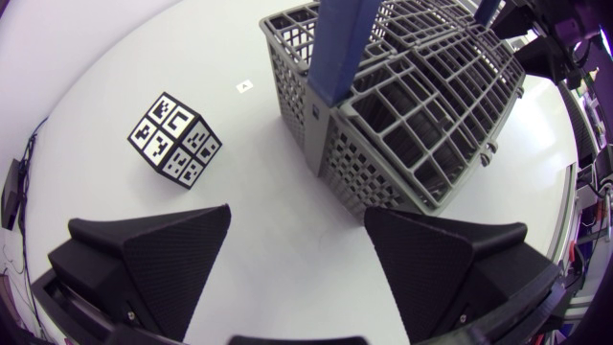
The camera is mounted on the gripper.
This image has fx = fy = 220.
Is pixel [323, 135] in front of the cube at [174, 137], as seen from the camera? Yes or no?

yes

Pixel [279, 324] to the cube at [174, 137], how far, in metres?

0.188m

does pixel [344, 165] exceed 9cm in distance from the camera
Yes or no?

yes

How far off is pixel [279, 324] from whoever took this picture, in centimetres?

15.4cm

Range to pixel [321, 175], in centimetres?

19.4cm

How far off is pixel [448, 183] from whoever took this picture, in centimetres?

7.7cm

